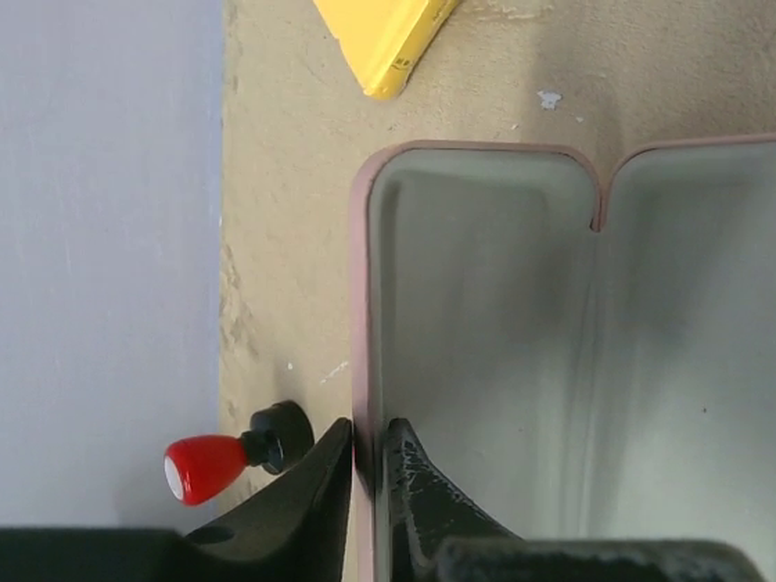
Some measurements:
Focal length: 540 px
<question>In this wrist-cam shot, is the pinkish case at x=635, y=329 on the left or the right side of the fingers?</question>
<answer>right</answer>
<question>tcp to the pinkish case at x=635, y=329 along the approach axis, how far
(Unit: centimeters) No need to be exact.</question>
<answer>2</answer>
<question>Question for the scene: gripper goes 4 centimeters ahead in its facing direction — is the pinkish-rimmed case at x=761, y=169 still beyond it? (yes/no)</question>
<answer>No</answer>
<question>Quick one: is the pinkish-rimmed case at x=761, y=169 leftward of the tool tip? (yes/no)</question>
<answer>No</answer>
